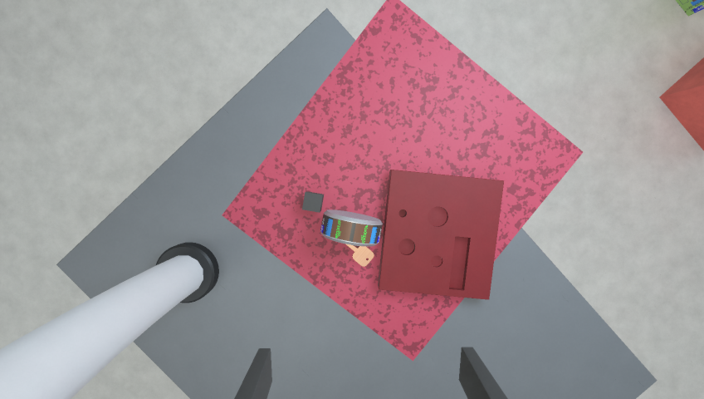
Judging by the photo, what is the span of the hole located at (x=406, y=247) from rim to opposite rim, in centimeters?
2.5
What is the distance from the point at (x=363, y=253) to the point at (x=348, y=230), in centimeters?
9.8
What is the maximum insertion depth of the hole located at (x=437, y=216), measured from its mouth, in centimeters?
0.5
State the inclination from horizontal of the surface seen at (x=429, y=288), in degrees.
0
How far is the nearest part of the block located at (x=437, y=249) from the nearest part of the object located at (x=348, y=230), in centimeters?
1.2
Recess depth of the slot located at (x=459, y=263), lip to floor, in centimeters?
0.9
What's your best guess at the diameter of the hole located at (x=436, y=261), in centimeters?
1.8
